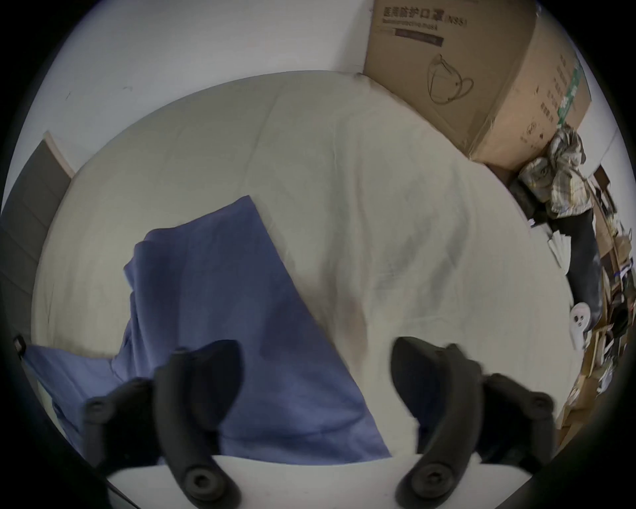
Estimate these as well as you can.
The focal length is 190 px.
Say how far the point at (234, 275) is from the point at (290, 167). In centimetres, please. 13
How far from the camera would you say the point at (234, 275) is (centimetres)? 13
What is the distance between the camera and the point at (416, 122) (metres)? 0.29
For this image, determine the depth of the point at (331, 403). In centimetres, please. 10
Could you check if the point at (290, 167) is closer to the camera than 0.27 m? Yep.
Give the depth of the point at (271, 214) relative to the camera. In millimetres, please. 160
